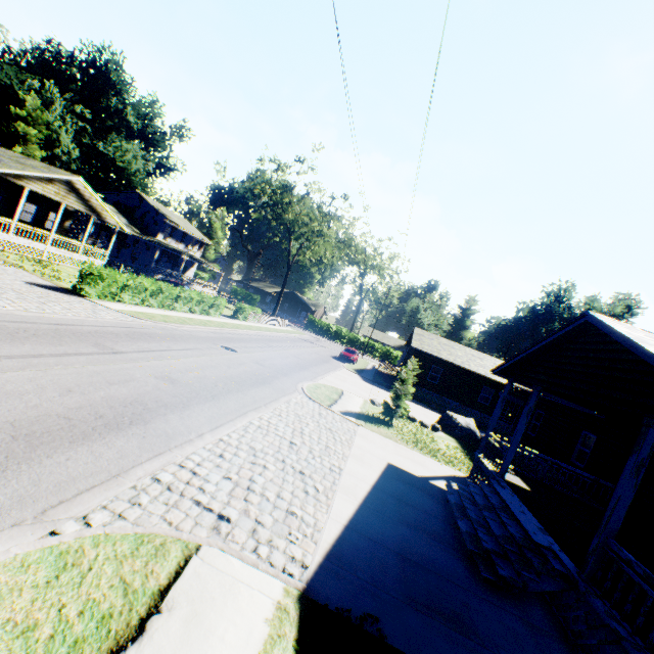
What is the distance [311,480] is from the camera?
322 inches

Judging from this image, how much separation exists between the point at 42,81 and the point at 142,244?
29.0 meters

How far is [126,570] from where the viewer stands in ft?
13.4

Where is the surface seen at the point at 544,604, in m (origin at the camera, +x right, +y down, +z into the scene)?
(4.67, 5.97, 7.04)

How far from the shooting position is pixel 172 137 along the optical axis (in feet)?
192

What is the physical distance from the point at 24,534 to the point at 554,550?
378 inches

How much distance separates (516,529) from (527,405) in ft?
14.9

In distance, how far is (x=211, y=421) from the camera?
9.22 m

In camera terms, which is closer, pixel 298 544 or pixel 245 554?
pixel 245 554

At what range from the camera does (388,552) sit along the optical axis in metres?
6.67

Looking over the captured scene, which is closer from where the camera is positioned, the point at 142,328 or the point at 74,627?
the point at 74,627

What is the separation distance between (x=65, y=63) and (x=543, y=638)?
75.1 metres

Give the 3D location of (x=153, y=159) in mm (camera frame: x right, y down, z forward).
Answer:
(-28818, -27798, 54406)

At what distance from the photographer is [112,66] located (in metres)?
49.3

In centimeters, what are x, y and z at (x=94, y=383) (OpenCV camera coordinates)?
(-619, 151, 870)

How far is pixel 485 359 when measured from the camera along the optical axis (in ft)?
113

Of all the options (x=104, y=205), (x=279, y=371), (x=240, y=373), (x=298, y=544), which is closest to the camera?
(x=298, y=544)

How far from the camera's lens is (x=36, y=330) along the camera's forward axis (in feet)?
35.0

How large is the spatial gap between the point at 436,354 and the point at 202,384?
24496mm

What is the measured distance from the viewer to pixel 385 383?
108 feet

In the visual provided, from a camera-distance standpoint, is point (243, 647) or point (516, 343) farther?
point (516, 343)

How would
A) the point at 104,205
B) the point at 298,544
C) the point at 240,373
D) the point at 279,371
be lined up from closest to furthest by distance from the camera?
1. the point at 298,544
2. the point at 240,373
3. the point at 279,371
4. the point at 104,205

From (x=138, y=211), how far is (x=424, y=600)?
5172cm
